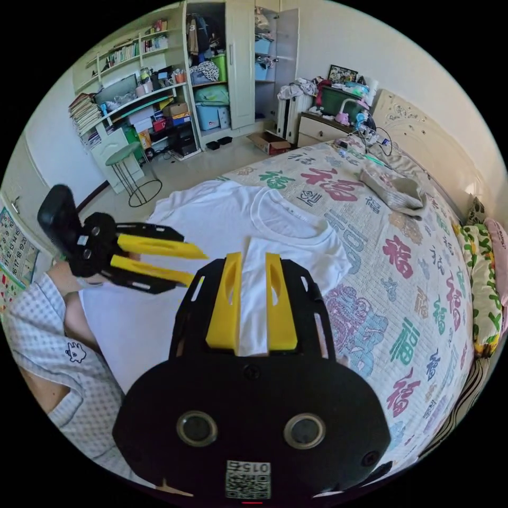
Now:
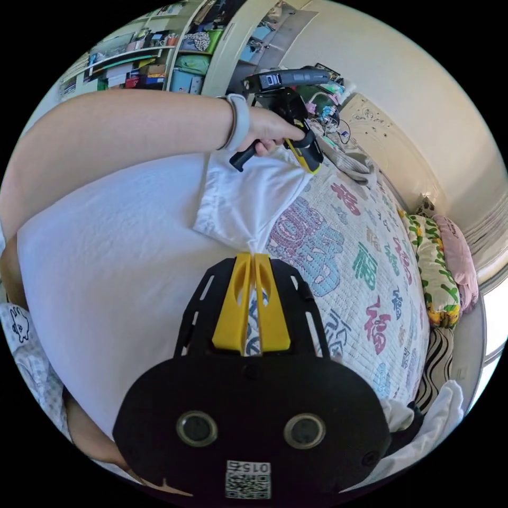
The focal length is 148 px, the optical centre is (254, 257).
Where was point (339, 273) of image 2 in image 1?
[374, 363]
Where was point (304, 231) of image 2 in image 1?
[346, 333]
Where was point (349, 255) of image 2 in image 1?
[389, 340]
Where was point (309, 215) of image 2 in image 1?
[355, 309]
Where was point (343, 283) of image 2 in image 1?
[374, 371]
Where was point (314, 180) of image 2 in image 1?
[365, 247]
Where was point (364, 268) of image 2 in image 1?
[403, 347]
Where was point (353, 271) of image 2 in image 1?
[390, 355]
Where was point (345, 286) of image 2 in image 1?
[376, 373]
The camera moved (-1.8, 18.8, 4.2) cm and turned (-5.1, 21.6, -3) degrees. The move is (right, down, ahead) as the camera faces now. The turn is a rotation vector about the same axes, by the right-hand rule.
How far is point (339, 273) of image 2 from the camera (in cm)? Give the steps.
Match in image 1: (374, 363)
Lens distortion: too large to triangulate
Depth ≈ 26.5 cm
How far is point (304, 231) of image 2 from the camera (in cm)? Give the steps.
Match in image 1: (346, 333)
Lens distortion: too large to triangulate
Depth ≈ 27.1 cm
